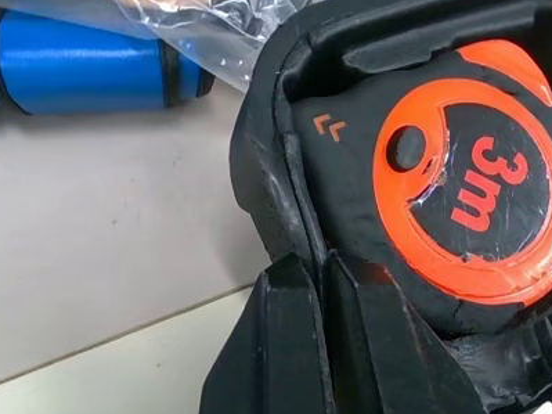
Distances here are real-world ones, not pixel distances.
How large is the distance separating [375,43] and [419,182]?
0.107ft

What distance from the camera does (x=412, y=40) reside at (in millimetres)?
118

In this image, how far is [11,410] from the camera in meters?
0.137

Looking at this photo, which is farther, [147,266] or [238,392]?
[147,266]

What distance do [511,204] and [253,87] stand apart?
0.178 feet

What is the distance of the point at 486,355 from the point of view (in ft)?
0.357

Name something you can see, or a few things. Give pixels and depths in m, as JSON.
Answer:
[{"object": "orange tape measure", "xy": [468, 194], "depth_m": 0.105}]

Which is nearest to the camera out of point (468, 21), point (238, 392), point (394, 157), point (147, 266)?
point (238, 392)

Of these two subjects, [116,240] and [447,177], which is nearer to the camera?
[447,177]

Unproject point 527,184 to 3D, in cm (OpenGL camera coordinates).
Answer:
(4.9, 0.4, -10.7)

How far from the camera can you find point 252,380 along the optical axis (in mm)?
65

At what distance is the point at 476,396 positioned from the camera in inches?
2.52

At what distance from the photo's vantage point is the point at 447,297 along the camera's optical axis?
100 mm

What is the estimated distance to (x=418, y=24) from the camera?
4.64 inches

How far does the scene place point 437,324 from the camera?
10.1 centimetres

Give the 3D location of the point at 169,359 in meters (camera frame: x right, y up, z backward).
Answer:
(-0.030, -0.043, -0.151)

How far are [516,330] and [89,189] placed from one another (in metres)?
0.151

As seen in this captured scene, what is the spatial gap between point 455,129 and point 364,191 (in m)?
0.023
